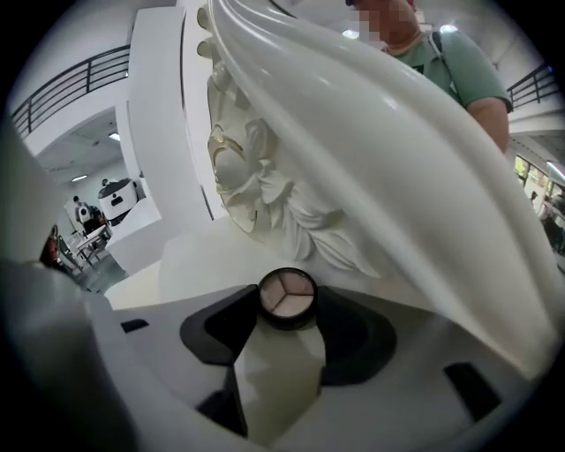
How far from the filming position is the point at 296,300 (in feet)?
0.303

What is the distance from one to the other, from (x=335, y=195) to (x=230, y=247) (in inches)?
6.25

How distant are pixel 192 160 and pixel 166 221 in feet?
1.144

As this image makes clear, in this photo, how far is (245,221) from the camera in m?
0.157

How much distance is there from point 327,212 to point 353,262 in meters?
0.033

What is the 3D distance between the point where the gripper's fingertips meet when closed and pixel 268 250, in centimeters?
5.4

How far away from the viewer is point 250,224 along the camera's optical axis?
15.1 centimetres

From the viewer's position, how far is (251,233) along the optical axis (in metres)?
0.163

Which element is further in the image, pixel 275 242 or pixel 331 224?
pixel 275 242

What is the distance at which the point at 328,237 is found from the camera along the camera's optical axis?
0.256ft

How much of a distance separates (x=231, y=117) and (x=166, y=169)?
2.176 feet

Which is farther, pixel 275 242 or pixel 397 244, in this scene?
pixel 275 242

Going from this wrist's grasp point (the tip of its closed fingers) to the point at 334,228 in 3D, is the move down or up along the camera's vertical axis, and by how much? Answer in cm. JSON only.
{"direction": "up", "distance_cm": 5.0}

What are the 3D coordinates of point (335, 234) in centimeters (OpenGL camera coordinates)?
(2.8, -0.7, -7.3)

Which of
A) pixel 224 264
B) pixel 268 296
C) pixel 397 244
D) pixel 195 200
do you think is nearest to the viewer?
pixel 397 244

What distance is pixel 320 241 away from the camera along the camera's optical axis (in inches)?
3.36

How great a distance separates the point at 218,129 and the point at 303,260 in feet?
0.534

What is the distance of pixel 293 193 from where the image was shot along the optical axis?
3.38 inches

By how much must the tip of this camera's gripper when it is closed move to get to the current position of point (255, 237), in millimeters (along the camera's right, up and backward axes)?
(-30, 35, -56)

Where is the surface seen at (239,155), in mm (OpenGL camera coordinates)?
(-36, 53, -96)

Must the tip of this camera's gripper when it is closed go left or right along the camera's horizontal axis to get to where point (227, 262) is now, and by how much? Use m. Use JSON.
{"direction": "left", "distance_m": 0.064}

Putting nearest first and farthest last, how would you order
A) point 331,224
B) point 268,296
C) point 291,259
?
point 331,224, point 268,296, point 291,259

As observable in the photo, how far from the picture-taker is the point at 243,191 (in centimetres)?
11.2

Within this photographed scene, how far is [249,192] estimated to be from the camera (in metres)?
0.113

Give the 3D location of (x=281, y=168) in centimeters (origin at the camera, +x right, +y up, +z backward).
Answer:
(-0.3, 3.6, -8.3)

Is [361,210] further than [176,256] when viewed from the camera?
No

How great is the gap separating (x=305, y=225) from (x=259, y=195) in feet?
0.160
